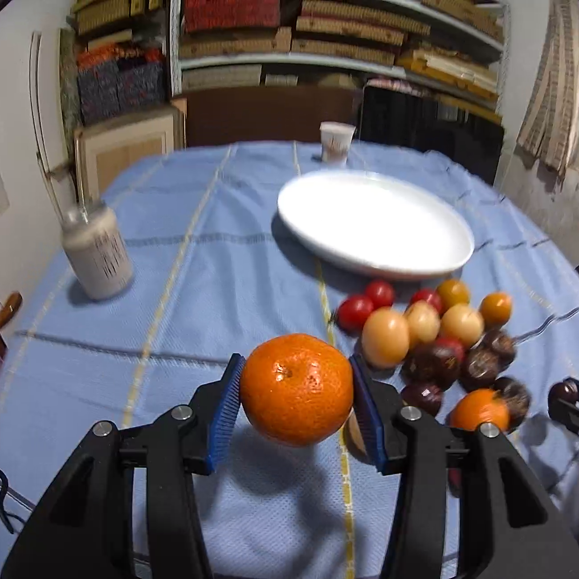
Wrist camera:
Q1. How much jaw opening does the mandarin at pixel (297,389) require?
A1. Something like 4.3 cm.

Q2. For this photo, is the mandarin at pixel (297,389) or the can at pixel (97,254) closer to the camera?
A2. Should be the mandarin.

